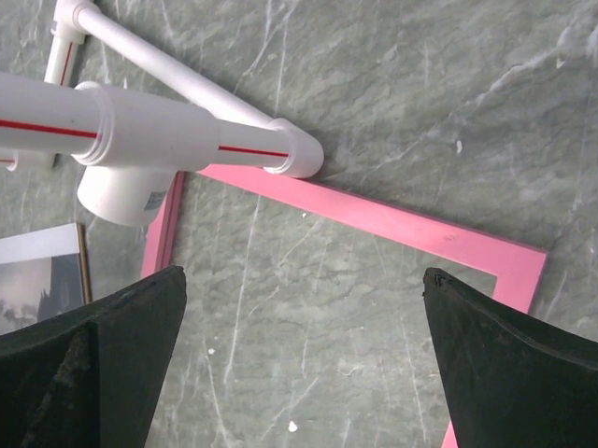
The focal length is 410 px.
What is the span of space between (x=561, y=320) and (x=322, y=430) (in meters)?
0.20

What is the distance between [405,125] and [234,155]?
125 millimetres

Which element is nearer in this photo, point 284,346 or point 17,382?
point 17,382

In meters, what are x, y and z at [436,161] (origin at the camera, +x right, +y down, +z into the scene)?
(0.093, -0.042, 0.269)

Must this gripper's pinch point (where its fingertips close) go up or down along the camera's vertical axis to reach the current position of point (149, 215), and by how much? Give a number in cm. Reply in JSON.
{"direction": "up", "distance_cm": 2.2}

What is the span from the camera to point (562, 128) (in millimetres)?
228

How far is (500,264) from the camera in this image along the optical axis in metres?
0.22

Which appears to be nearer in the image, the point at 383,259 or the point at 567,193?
the point at 567,193

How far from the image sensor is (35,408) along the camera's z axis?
0.07 metres

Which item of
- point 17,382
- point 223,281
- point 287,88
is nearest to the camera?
point 17,382

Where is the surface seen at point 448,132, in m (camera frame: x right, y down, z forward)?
(0.100, -0.061, 0.264)

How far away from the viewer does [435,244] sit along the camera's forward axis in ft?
0.80

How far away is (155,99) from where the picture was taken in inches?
7.18

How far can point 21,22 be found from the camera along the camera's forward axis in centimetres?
57.9

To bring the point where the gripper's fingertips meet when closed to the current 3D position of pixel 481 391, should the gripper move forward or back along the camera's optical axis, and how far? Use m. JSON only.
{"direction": "back", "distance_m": 0.056}

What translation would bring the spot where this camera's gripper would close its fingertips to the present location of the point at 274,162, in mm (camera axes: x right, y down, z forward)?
(-18, -58, 118)

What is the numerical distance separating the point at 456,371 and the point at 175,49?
403mm

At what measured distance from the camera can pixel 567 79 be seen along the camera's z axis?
0.738 feet

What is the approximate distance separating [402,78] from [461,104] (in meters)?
0.05

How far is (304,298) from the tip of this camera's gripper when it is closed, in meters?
0.19

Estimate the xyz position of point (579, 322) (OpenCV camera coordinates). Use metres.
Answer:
(0.164, 0.058, 0.227)

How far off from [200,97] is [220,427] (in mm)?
310

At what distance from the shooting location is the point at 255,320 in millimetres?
365

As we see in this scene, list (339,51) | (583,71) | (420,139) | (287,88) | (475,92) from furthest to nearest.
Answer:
(287,88)
(339,51)
(420,139)
(475,92)
(583,71)

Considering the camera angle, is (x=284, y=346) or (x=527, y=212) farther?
(x=284, y=346)

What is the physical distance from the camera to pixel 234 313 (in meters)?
0.38

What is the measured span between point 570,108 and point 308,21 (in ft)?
0.66
